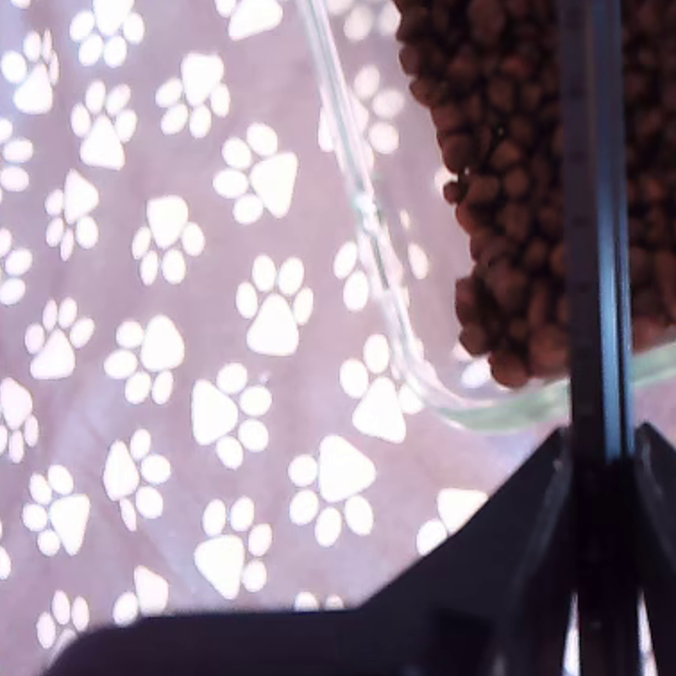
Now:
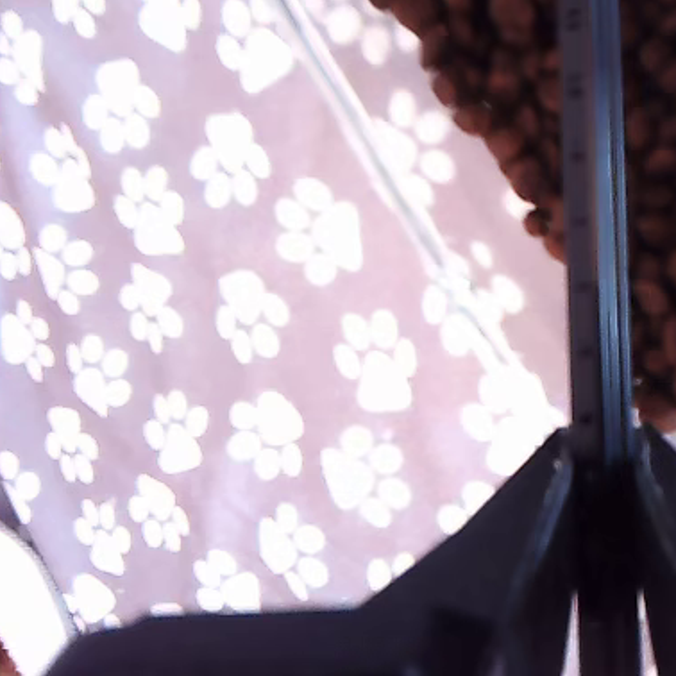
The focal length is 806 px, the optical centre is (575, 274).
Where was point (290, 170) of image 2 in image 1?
[247, 114]
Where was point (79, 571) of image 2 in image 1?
out of view
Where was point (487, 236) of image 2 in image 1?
[410, 206]
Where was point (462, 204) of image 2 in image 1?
[396, 174]
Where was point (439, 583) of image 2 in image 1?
on the gripper
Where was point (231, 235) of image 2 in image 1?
[173, 161]
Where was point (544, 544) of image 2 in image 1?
on the gripper
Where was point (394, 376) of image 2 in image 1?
[287, 322]
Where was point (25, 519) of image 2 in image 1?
out of view
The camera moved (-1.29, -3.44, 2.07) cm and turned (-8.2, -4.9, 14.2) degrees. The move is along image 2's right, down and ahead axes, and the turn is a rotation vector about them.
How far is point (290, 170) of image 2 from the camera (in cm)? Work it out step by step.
In image 1: (247, 114)
Lens distortion: small
Without the rotation = (247, 114) rotated by (8.2, 4.9, -14.2) degrees = (272, 77)
Shift in y = 77 − 170 = -93 px
Pixels from centre = 77 − 274 = -197 px
Depth = (focal length × move down − pixels from centre × move ahead) / shift = (806 × (-3.44) − (-197) × 2.07) / (-93) = (-2772.64 − (-407.79)) / (-93) = -2364.85 / (-93) = 25.4 cm
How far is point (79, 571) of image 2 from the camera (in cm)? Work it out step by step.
In image 1: out of view, so can't triangulate
Estimated depth ≈ 34.6 cm
